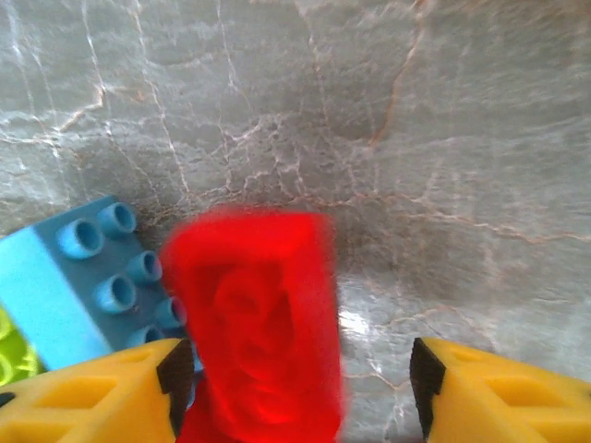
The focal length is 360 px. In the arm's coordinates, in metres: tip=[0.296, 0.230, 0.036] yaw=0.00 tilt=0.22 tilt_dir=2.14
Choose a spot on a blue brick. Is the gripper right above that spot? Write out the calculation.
Blue brick: pixel (83, 293)
Spot straight below the gripper: (304, 334)
Error right in the picture: about -0.049 m
Error up in the picture: about 0.020 m
Picture right, in the arm's axes = (cos(yaw), sin(yaw)) = (cos(0.00), sin(0.00)) = (1.000, 0.000)
Picture up, in the arm's axes = (-sin(yaw), cos(yaw)) = (0.000, 1.000)
Move = error right * picture right + error up * picture up = -0.049 * (1.000, 0.000) + 0.020 * (0.000, 1.000) = (-0.049, 0.020) m
New position = tip + move = (0.296, 0.230) + (-0.049, 0.020) = (0.247, 0.250) m
Distance to move = sqrt((-0.049)^2 + 0.020^2) = 0.053 m
Lined up (within 0.02 m)? 0.053 >= 0.02, so no
